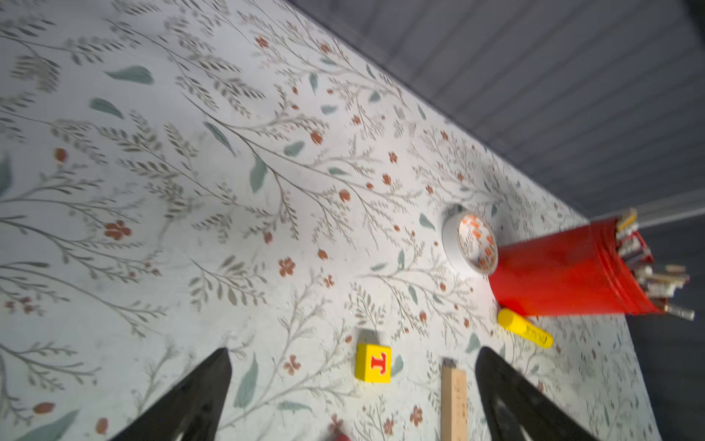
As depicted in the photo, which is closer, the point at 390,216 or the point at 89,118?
the point at 89,118

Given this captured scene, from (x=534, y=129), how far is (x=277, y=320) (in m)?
0.576

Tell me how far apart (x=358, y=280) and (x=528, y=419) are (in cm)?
20.9

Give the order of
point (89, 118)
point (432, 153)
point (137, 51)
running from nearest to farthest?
point (89, 118) < point (137, 51) < point (432, 153)

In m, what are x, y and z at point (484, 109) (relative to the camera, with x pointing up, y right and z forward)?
(0.203, 0.256, 0.483)

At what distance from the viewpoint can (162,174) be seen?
0.210m

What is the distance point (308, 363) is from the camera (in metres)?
0.222

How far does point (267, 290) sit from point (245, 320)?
0.028 metres

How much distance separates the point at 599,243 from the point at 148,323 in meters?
0.441

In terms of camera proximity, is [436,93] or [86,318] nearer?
[86,318]

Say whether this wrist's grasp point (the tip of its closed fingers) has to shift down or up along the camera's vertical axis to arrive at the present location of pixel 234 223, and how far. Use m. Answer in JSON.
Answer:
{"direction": "up", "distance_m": 0.048}

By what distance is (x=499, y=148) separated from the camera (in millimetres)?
559

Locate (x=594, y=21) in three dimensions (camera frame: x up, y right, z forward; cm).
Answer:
(25.8, 33.4, 34.2)

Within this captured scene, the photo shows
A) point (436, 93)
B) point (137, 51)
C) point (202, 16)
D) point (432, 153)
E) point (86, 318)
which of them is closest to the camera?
point (86, 318)

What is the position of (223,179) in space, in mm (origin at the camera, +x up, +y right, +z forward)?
(36, -122, 233)

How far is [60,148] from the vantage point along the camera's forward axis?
0.182m

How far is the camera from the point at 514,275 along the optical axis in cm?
35.5

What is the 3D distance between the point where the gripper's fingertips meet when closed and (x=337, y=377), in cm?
16.2

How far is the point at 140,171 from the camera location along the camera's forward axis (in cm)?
20.3

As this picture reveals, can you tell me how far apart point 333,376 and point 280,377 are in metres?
0.049

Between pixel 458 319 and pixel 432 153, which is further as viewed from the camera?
pixel 432 153

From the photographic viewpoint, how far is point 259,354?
0.206m

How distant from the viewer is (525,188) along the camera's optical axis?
0.540m

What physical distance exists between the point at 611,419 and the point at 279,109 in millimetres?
719

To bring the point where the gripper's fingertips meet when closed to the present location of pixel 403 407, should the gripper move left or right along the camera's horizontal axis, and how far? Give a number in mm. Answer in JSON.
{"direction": "right", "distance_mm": 53}

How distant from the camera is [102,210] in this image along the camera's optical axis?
18.3 centimetres

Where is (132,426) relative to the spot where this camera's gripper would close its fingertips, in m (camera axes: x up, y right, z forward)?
(0.004, -0.053, -0.033)
